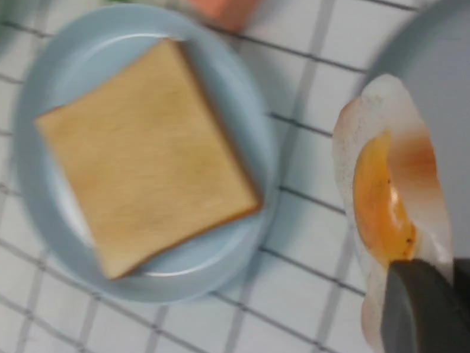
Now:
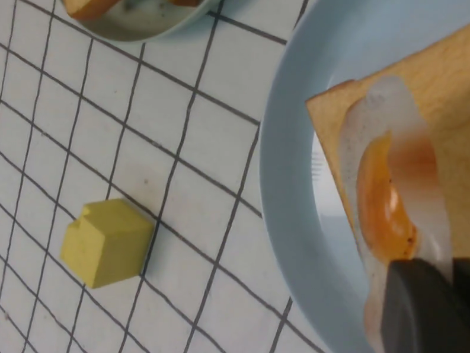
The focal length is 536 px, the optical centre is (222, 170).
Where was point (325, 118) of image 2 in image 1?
[49, 130]
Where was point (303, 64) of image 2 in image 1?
[33, 96]
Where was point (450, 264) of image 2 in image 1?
on the gripper
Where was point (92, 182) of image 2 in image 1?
out of view
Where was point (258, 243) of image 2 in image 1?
[15, 216]
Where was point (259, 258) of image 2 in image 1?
[17, 226]
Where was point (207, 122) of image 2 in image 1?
out of view
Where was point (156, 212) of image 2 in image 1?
out of view
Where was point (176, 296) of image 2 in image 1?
out of view
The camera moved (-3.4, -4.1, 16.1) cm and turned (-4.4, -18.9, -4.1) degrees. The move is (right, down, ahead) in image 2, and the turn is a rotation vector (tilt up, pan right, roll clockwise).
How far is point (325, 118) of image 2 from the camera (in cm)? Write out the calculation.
In image 1: (49, 130)
Lens distortion: small
Without the rotation = (49, 130) rotated by (4.4, 18.9, 4.1) degrees = (235, 85)
Disparity in x = 235 − 325 = -90 px
Pixels from centre = 235 − 222 = 13 px
Depth = (focal length × move right − pixels from centre × move ahead) / disparity = (536 × (-3.4) − 13 × 16.1) / (-90) = (-1822.4 − 209.3) / (-90) = -2031.7 / (-90) = 22.6 cm
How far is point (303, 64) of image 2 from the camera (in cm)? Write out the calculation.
In image 1: (33, 96)
Lens distortion: small
Without the rotation = (33, 96) rotated by (4.4, 18.9, 4.1) degrees = (223, 52)
Disparity in x = 223 − 303 = -80 px
Pixels from centre = 223 − 222 = 1 px
Depth = (focal length × move right − pixels from centre × move ahead) / disparity = (536 × (-3.4) − 1 × 16.1) / (-80) = (-1822.4 − 16.1) / (-80) = -1838.5 / (-80) = 23.0 cm
